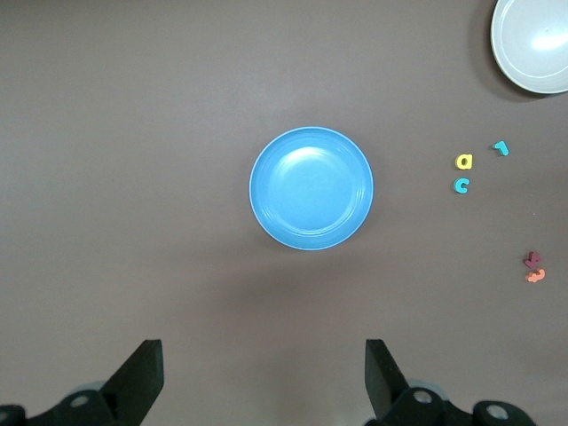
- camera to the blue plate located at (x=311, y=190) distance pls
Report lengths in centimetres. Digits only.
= 56.6
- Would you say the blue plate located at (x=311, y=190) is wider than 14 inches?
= nope
